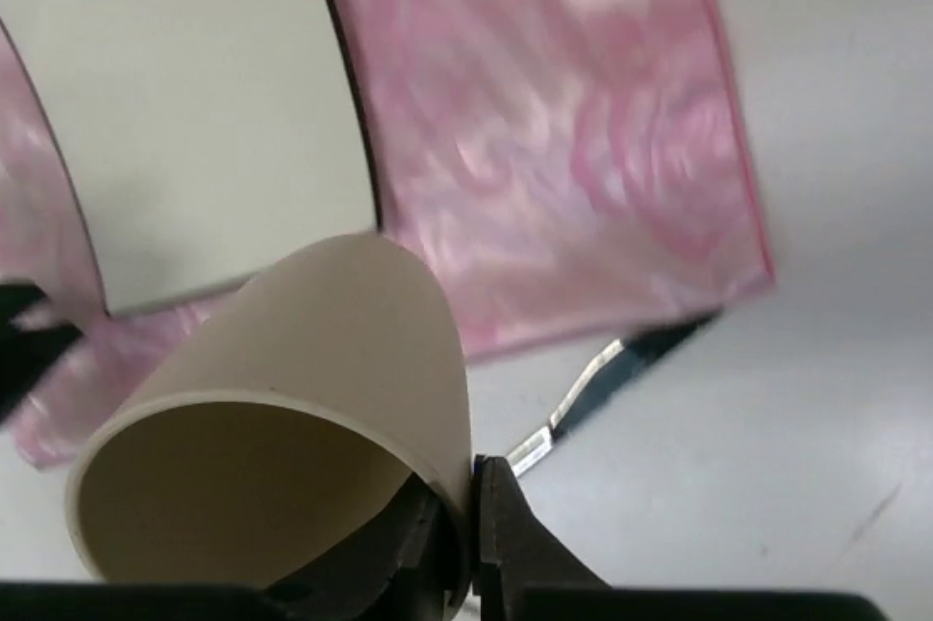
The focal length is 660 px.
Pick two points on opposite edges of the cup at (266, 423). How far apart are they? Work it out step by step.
Actual size ≈ 8.6 cm
Edges: (66, 496), (462, 353)
Size in pixels = √((462 - 66)² + (496 - 353)²) = 421 px
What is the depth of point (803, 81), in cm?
28.8
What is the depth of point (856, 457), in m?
0.33
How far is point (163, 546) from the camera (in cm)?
14.1
